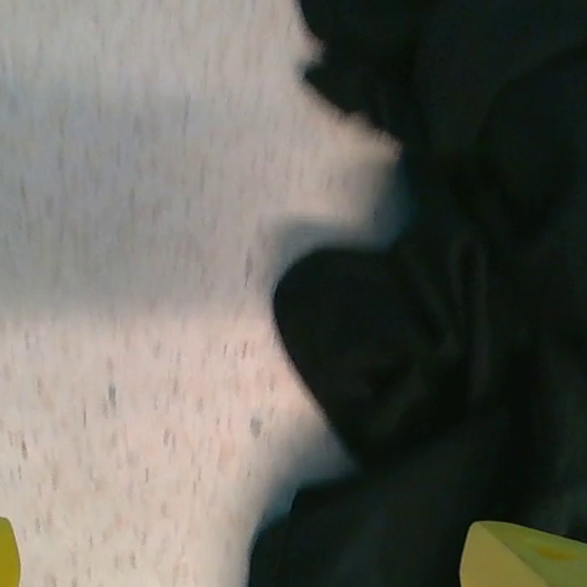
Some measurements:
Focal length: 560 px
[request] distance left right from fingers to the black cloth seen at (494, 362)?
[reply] Right 4 inches.
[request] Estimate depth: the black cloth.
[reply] Approx. 9 inches.
